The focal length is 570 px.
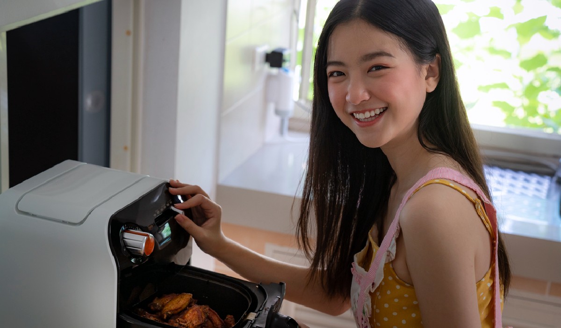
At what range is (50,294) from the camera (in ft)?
2.67

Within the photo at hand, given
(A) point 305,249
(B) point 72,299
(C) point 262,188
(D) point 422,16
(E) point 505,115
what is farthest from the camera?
(E) point 505,115

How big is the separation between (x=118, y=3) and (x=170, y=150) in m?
0.37

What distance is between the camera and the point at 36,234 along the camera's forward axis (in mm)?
805

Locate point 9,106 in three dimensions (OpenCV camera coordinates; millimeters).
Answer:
(-512, -108, 1082)

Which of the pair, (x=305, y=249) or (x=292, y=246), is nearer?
(x=305, y=249)

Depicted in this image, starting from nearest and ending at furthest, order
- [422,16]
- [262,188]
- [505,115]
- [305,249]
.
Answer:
[422,16] → [305,249] → [262,188] → [505,115]

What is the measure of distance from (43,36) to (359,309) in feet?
2.76

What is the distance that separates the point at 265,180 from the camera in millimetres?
1893

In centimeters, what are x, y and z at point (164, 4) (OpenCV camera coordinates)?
(-28, -38, 137)

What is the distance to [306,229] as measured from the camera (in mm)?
1261

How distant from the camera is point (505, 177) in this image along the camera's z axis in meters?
2.13

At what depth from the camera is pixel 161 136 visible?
4.75 feet

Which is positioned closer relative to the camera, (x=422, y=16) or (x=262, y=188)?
(x=422, y=16)

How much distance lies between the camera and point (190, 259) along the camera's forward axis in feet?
3.38

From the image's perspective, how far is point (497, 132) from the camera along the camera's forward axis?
225 cm

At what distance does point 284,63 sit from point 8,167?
4.26 feet

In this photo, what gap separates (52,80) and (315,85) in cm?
56

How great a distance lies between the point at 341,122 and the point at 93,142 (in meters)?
0.60

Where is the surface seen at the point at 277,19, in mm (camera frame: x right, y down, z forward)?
(-12, -571, 2271)

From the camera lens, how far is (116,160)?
1.43 meters

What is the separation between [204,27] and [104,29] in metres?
0.29

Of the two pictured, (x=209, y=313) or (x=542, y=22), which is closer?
(x=209, y=313)
